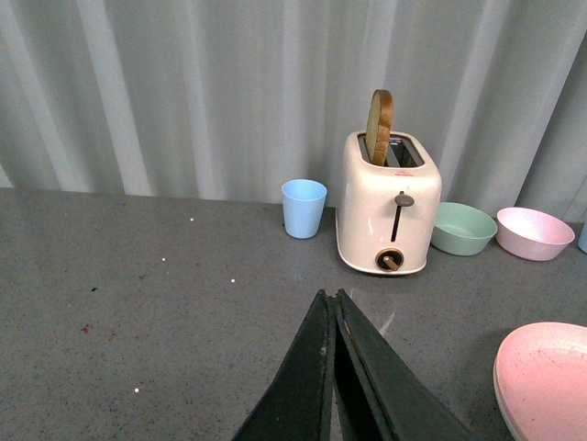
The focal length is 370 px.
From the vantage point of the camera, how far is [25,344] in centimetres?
42.7

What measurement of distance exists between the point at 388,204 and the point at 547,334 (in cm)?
24.5

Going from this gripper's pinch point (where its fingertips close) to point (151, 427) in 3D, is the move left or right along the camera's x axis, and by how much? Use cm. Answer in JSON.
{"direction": "left", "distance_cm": 14.5}

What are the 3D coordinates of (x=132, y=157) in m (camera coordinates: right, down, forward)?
(-0.312, -0.132, 0.707)

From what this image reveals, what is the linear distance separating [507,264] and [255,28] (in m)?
0.570

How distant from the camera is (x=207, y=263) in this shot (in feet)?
1.894

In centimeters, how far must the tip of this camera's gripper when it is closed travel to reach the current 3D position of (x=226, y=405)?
32.6

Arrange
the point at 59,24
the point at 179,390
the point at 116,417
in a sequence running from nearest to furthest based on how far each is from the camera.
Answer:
1. the point at 116,417
2. the point at 179,390
3. the point at 59,24

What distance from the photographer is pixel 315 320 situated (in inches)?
3.31

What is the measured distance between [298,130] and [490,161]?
36.5 cm

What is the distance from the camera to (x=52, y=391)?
1.239 ft

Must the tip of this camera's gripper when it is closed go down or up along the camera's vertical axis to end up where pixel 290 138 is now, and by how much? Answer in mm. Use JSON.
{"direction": "up", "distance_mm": 182}

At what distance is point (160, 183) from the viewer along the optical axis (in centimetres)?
76.1

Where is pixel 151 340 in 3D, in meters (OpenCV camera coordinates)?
(-0.171, 0.139, 0.441)

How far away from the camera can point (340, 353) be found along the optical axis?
0.079 m

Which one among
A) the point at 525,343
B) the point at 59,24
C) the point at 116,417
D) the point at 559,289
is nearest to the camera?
the point at 116,417

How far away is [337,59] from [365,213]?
0.292 meters

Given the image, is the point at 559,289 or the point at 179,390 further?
the point at 559,289

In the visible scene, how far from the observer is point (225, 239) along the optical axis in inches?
25.18

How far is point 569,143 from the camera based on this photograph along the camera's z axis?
64.0cm

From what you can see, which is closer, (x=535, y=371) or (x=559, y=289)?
(x=535, y=371)

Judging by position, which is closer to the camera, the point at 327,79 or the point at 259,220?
the point at 327,79

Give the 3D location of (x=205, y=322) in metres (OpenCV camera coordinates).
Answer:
(-0.113, 0.124, 0.471)

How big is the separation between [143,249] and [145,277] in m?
0.078

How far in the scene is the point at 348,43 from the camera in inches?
23.85

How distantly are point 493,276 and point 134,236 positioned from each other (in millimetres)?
601

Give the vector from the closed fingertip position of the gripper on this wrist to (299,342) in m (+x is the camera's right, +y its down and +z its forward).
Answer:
(-0.008, 0.003, -0.025)
